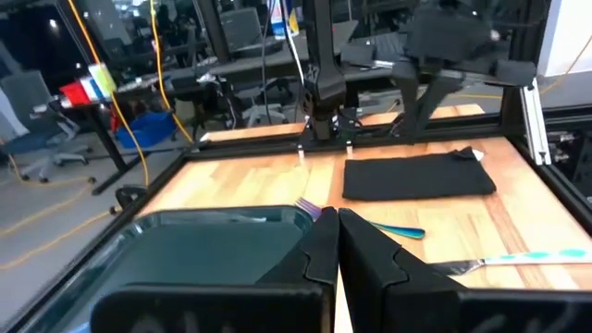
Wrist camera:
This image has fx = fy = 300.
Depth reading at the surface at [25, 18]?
4.23 m
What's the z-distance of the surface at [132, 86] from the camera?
2.42 m
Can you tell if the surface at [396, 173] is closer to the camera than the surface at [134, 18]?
yep
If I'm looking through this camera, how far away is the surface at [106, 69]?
2.42 m
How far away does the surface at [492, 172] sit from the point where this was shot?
0.50 m
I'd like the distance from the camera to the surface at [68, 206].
3.03 m
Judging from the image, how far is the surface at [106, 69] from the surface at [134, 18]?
2.37 m
